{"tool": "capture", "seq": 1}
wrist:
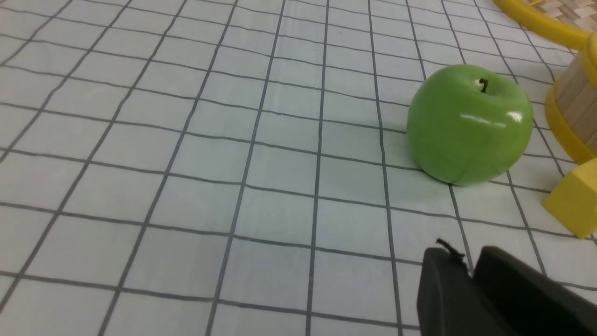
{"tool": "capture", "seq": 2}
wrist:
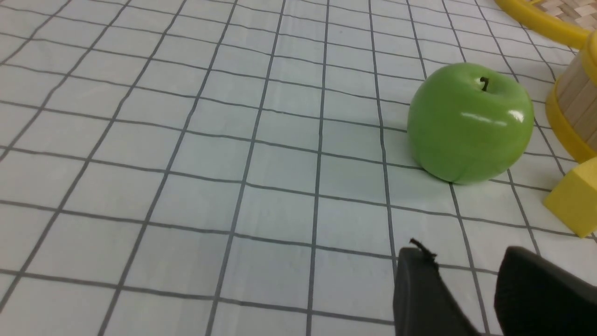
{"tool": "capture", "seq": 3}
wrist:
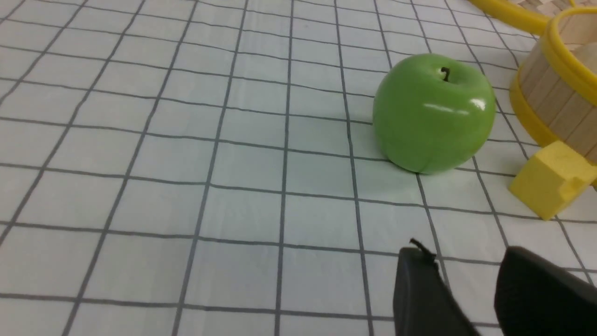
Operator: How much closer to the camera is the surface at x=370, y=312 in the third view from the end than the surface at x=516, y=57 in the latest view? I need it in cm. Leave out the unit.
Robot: 23.8
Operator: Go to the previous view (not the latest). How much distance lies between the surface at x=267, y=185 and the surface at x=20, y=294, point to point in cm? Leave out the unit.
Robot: 14.1
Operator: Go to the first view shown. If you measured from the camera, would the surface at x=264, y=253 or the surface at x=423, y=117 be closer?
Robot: surface at x=264, y=253
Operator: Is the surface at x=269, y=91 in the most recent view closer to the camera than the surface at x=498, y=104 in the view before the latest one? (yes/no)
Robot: no
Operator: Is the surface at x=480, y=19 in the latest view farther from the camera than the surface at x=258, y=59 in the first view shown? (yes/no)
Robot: yes
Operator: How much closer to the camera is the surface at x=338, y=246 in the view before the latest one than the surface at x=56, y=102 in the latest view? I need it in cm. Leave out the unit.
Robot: 4.9
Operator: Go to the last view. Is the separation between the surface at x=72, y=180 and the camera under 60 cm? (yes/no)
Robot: yes
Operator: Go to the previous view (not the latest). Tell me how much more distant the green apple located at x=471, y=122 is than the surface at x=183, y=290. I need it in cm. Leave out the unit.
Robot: 4.6
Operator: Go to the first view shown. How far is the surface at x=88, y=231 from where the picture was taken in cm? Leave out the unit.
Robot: 23.1
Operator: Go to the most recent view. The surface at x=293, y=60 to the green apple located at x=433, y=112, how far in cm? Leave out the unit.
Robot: 16.5
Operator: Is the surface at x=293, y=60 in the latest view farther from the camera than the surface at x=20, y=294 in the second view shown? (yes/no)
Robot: yes
